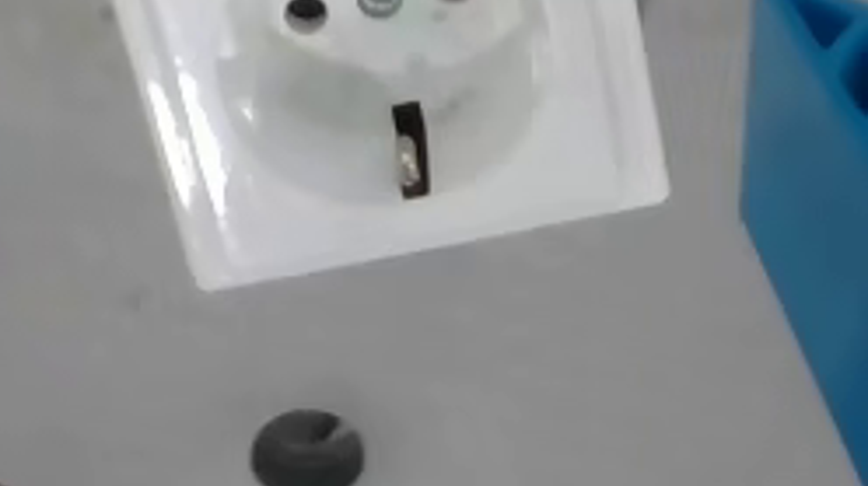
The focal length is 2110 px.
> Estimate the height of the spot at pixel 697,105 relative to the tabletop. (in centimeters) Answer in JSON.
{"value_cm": 0.0}
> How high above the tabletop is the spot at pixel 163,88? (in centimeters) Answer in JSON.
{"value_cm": 4.6}
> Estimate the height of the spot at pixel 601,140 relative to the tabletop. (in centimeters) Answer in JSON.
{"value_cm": 4.8}
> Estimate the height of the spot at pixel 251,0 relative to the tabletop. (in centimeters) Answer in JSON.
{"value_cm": 4.2}
